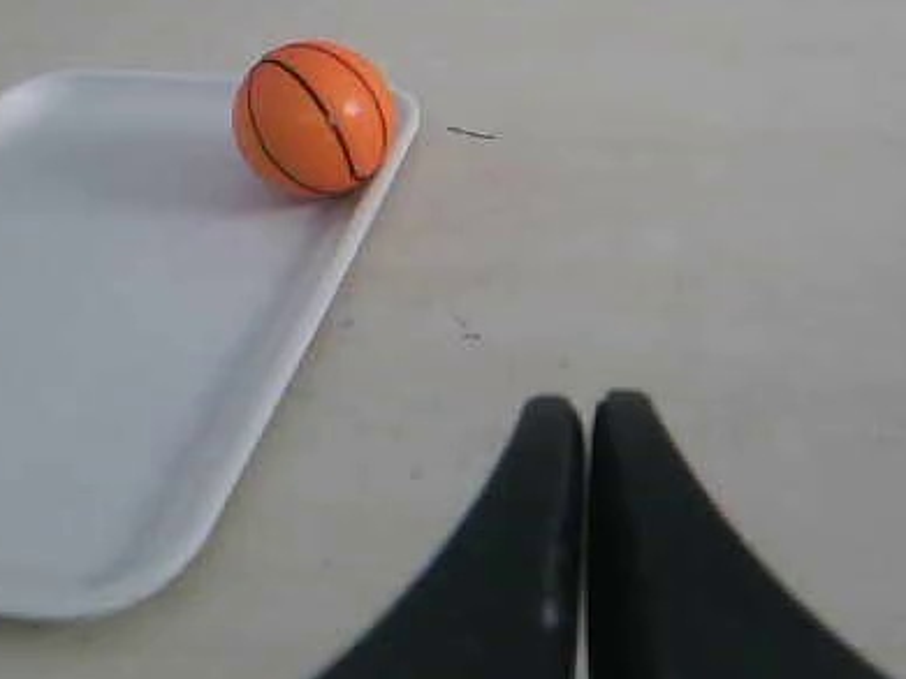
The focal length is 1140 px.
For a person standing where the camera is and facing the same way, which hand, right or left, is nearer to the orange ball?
left
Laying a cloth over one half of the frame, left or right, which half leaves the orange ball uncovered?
right
